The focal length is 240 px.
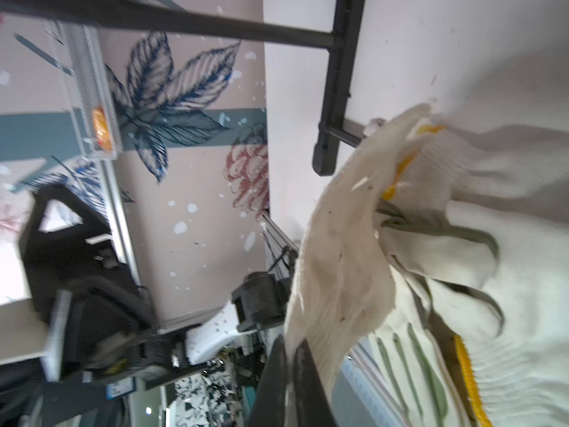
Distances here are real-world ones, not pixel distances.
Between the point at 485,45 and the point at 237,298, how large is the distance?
43.4 centimetres

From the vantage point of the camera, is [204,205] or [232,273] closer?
[204,205]

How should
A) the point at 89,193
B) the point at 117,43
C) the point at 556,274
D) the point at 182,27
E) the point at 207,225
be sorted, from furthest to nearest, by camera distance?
the point at 207,225
the point at 89,193
the point at 117,43
the point at 182,27
the point at 556,274

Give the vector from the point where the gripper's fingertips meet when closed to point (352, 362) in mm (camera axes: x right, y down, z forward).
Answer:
(107, 171, 287)

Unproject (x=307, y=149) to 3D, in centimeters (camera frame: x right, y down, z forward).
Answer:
(4.2, -10.6, 42.3)

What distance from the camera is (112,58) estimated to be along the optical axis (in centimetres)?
49.6

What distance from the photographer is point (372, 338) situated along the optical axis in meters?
0.303

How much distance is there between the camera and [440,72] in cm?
19.8

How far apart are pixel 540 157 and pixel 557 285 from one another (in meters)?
0.067

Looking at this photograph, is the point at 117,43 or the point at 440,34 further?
the point at 117,43

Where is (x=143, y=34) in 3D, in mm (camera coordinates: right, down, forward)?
(-297, -351, 505)

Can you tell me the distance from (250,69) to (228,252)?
480mm

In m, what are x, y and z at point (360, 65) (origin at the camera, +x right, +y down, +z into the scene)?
(0.090, -0.162, 0.279)

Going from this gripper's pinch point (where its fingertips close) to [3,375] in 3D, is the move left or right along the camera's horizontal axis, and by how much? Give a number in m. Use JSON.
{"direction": "left", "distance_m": 0.207}

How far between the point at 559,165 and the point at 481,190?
0.118 feet

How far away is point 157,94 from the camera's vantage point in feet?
1.792

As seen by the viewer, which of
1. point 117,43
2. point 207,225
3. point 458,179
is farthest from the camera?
point 207,225

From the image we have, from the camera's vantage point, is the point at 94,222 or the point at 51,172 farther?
the point at 51,172

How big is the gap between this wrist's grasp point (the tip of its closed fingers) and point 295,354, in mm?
15

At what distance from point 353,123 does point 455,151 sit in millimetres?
148

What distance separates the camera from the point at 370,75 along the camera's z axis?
26.9 centimetres

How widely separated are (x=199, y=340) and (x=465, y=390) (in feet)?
1.475

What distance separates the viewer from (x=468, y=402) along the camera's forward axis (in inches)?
7.40

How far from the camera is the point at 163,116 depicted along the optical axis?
56.5 centimetres

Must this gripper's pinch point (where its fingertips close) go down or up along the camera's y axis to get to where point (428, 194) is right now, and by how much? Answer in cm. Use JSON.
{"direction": "up", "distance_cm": 6.4}

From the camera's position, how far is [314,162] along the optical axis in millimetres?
357

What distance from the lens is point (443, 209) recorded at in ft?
0.589
